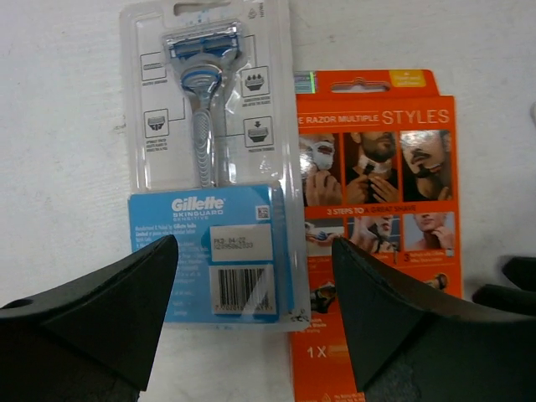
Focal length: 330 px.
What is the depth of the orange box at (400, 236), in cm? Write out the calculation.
Real size ≈ 8.8 cm
Edge pixels: (306, 236), (459, 236)
Size in the image = 459 − 306 = 153 px
Distance = focal length × real size / size in the image = 330 × 8.8 / 153 = 19.0 cm
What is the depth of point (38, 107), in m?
0.20
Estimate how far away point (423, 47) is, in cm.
20.9
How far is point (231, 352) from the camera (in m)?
0.20
